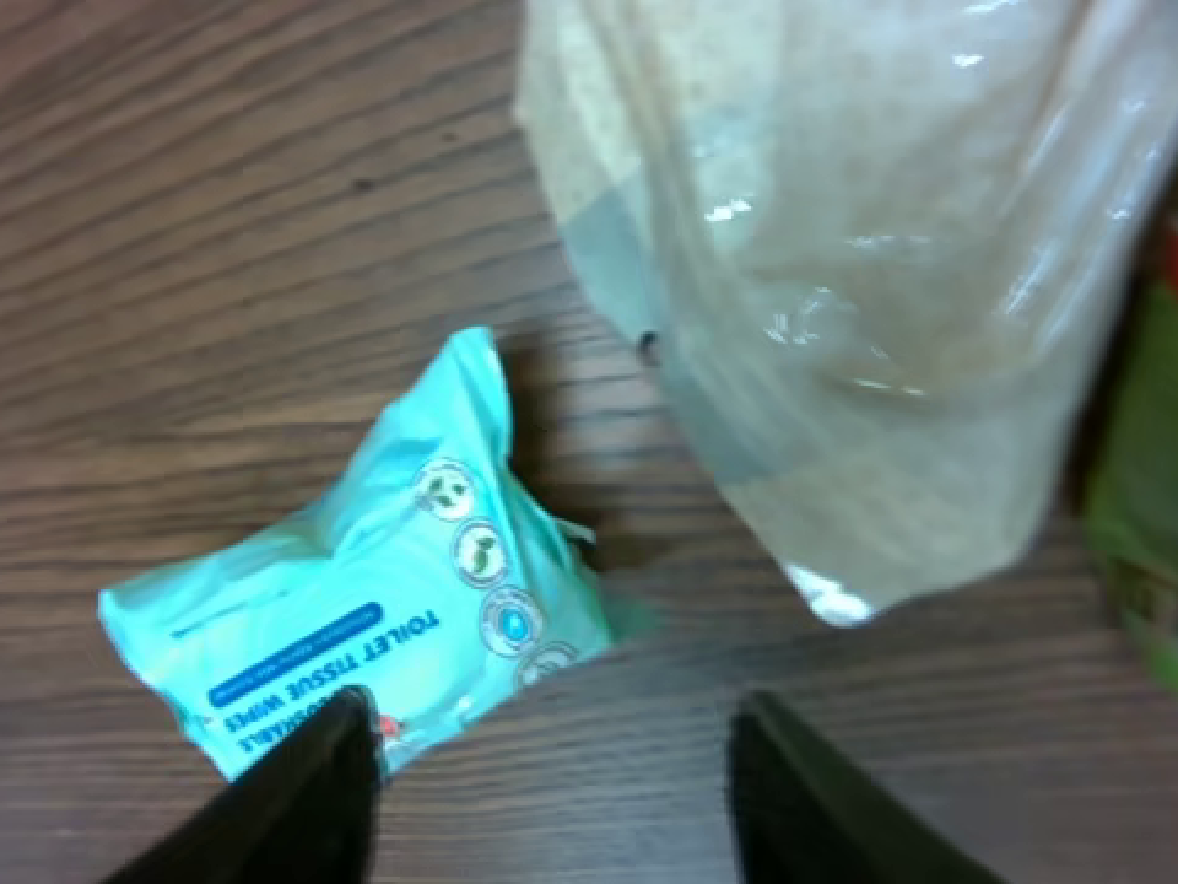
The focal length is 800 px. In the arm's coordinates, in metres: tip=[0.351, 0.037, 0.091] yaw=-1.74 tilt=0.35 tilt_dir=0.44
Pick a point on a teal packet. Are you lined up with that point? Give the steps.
Teal packet: pixel (413, 590)
Going straight down, the gripper lands at: (636, 525)
Gap right in the picture ≈ -0.041 m
Gap up in the picture ≈ -0.007 m
Picture right, in the arm's axes = (cos(yaw), sin(yaw)) = (cos(-1.74), sin(-1.74)) = (-0.168, -0.986)
Picture up, in the arm's axes = (-sin(yaw), cos(yaw)) = (0.986, -0.168)
Move = gap right * picture right + gap up * picture up = -0.041 * (-0.168, -0.986) + (-0.007) * (0.986, -0.168) = (0.000, 0.042) m
Target = tip + move = (0.351, 0.037) + (0.000, 0.042) = (0.351, 0.079) m
Distance to move = sqrt(0.000^2 + 0.042^2) = 0.042 m
Lined up (within 0.02 m)? 0.042 >= 0.02, so no
